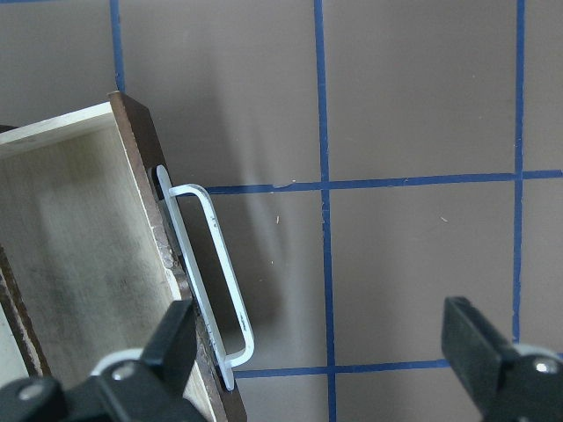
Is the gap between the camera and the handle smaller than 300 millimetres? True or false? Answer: False.
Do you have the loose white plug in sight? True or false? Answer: False.
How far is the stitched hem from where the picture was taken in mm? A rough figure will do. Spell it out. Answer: Not in view.
